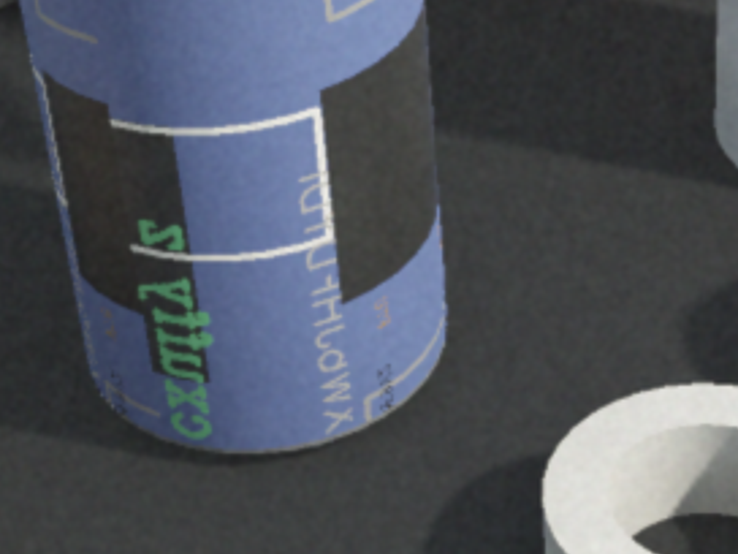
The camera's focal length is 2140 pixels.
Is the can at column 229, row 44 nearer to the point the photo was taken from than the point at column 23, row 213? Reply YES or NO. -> YES
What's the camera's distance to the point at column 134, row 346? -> 362 millimetres
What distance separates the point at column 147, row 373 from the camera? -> 364 millimetres
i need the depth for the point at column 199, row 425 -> 366 millimetres
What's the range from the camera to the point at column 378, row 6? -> 330 millimetres
